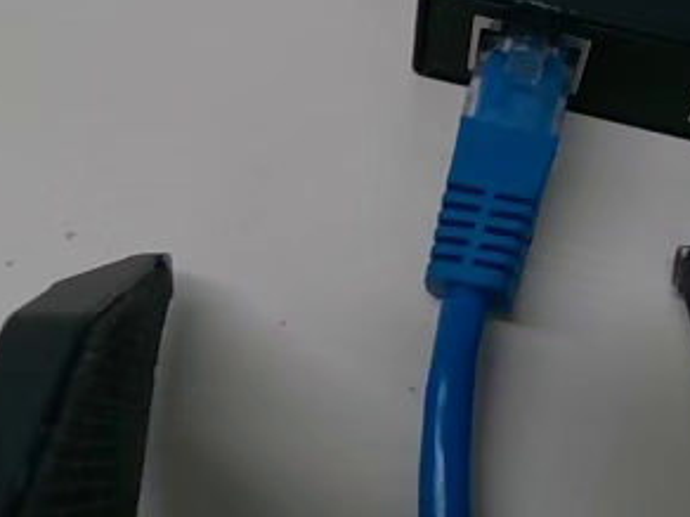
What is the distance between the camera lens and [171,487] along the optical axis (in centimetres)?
10.4

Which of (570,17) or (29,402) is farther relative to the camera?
(570,17)

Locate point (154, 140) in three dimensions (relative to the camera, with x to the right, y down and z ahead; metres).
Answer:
(-0.025, -0.016, 0.123)

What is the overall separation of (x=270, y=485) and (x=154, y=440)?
0.047ft

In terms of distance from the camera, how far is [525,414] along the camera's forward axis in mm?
105

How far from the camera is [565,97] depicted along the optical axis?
0.358 feet

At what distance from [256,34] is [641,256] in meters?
0.060

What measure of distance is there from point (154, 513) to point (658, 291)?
0.206ft

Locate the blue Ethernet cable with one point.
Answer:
[450,416]

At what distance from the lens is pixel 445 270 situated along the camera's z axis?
0.337 ft

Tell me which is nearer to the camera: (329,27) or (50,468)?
(50,468)

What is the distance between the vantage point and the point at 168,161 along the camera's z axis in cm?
12.1

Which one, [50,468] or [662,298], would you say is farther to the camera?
[662,298]

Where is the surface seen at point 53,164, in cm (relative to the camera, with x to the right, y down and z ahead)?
(-3.8, -1.2, 12.1)

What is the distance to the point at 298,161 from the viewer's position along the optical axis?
12.0 centimetres

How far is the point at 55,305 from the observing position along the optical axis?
7.9cm

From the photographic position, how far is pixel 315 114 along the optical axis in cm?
12.4

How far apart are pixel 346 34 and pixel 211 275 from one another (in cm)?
4.0
